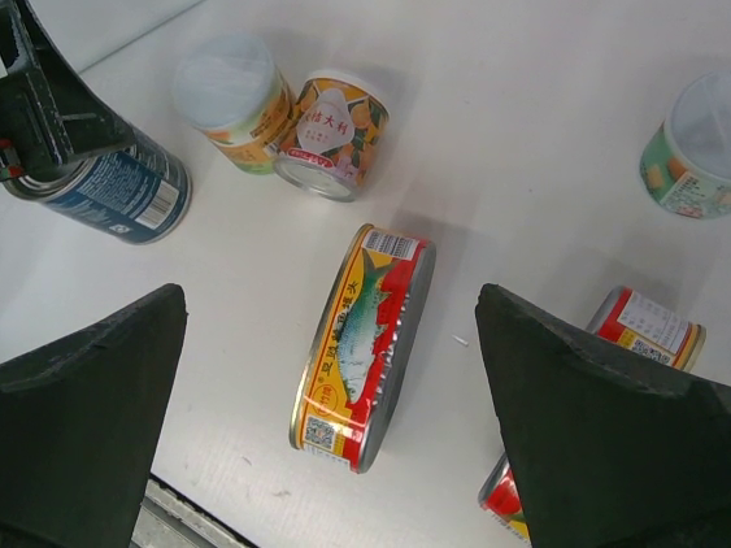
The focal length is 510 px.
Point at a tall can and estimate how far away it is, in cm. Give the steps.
Pixel: (233, 94)
Edge pixels: (208, 137), (274, 64)
Apparent span = √((274 - 208)² + (137 - 64)²) = 98 px
True span ≈ 6.6 cm
Distance = focal length × true span / apparent span = 510 × 6.6 / 98 = 34.3 cm
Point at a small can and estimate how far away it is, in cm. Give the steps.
Pixel: (353, 373)
Edge pixels: (329, 458), (395, 233)
Apparent span = √((395 - 329)² + (458 - 233)²) = 234 px
True span ≈ 13.4 cm
Distance = focal length × true span / apparent span = 510 × 13.4 / 234 = 29.2 cm
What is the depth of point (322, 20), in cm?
44.0
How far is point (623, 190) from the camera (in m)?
0.332
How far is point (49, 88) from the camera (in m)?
0.275
